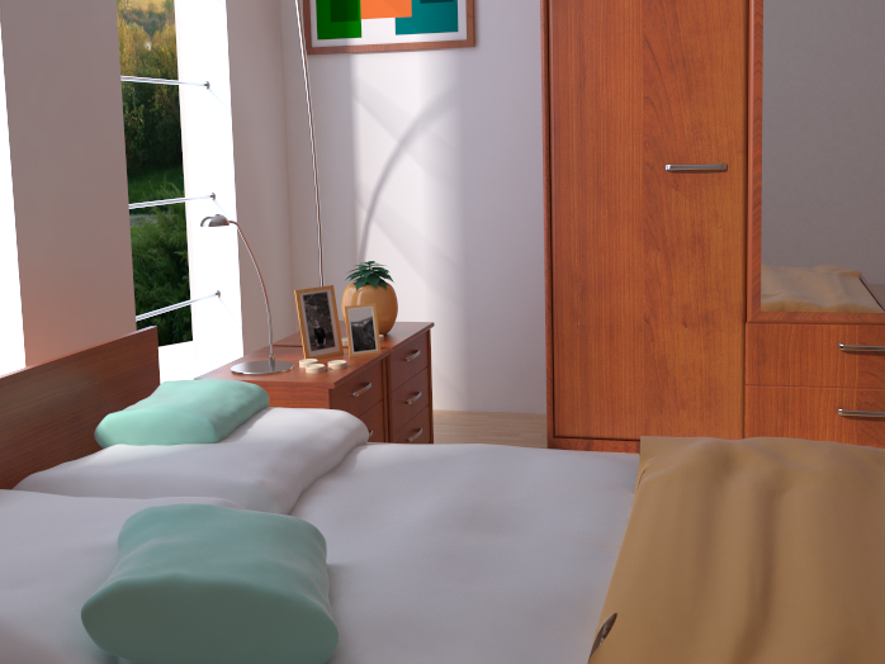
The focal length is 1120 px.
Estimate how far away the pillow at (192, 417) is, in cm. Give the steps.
Endpoints: (107, 415), (264, 408)
Physical size ≈ 34.6 cm
Apparent size = √((264 - 107)² + (415 - 408)²) = 157 px
Distance from the camera = focal length · physical size / apparent size = 1120 · 34.6 / 157 = 246.8 cm
